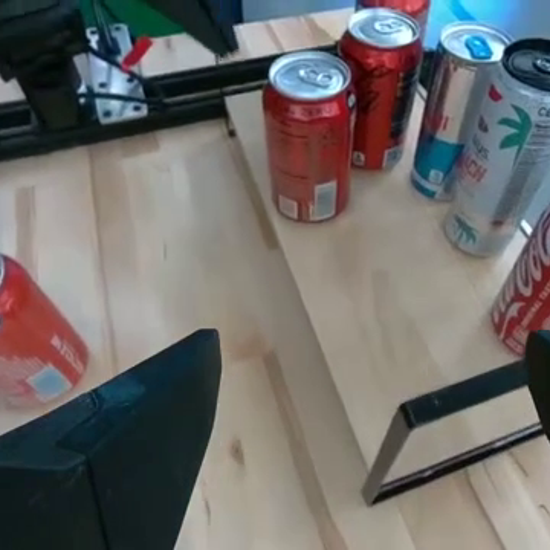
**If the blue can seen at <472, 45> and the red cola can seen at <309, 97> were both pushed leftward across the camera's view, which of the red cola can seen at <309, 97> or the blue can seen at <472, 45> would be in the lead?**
The red cola can

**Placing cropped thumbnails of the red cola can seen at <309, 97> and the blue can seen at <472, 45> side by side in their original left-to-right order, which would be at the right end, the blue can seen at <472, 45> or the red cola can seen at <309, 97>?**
The blue can

